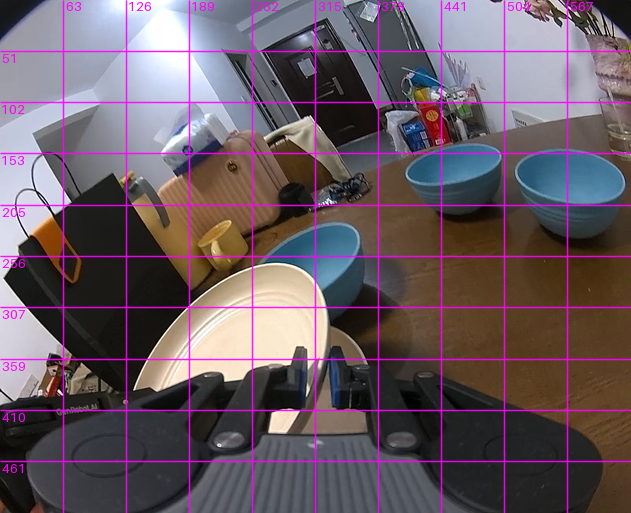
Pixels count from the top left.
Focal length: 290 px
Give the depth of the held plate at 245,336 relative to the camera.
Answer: 21 cm
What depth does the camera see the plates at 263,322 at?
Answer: 21 cm
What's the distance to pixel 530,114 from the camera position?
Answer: 95 cm
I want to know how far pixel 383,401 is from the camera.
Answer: 7 cm
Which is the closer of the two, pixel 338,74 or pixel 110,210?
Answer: pixel 110,210
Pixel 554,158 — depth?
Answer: 27 cm
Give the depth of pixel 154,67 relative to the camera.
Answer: 205 cm
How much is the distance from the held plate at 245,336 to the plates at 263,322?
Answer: 2 cm
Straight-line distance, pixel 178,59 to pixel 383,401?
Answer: 331 cm
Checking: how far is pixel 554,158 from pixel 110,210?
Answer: 73 cm
